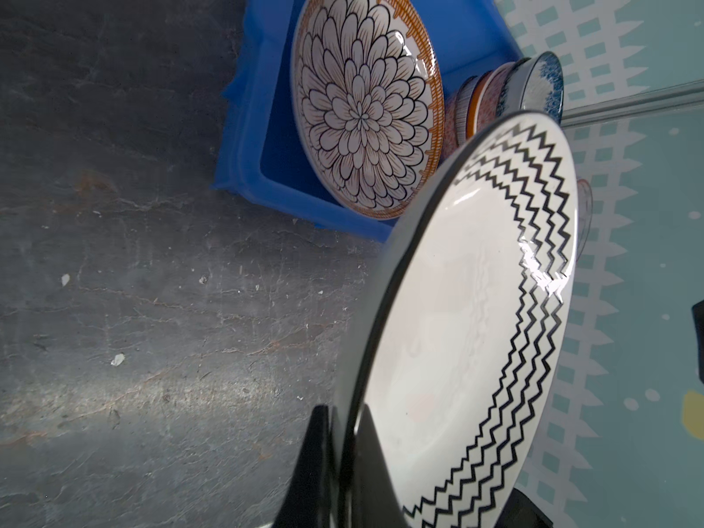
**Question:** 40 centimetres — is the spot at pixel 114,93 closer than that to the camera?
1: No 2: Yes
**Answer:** 2

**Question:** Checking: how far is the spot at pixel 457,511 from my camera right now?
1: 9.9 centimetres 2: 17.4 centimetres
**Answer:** 2

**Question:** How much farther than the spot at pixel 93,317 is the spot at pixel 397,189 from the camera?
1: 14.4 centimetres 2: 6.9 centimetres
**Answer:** 1

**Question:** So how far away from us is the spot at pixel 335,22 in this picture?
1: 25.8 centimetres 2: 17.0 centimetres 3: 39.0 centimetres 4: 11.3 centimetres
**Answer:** 1

